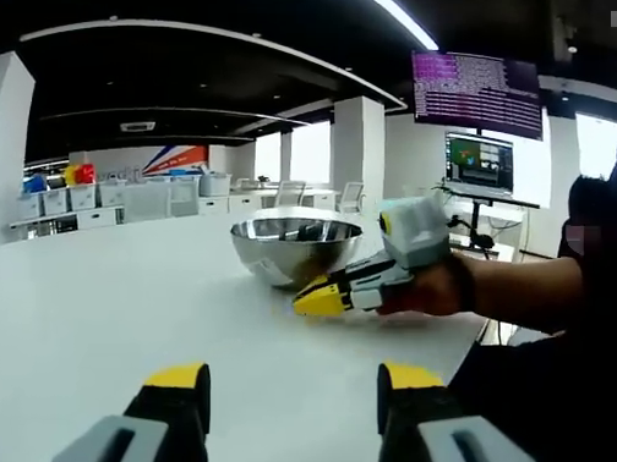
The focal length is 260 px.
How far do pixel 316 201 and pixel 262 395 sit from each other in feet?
10.95

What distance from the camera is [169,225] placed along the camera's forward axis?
0.90m

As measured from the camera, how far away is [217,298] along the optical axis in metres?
0.34

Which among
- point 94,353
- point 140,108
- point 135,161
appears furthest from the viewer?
point 135,161

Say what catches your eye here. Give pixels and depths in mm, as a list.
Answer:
- stainless steel bowl [296, 247]: 305 mm
- white table [78, 312]: 240 mm

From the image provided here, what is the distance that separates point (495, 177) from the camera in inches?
35.01

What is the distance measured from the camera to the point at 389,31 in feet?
7.70

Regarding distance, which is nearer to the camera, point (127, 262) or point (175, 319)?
point (175, 319)

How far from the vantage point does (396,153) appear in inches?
194.90

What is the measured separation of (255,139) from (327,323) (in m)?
6.74

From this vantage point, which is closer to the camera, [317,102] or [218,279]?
[218,279]

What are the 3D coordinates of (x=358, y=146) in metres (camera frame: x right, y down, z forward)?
(0.903, -1.539, 4.450)

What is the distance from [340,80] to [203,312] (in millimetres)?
4485

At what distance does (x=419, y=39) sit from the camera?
1994mm

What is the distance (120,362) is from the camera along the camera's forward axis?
17.7cm

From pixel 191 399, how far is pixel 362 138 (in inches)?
185.94

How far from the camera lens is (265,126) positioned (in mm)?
5925

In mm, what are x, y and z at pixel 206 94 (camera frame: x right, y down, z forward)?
(-1890, -2610, 4129)
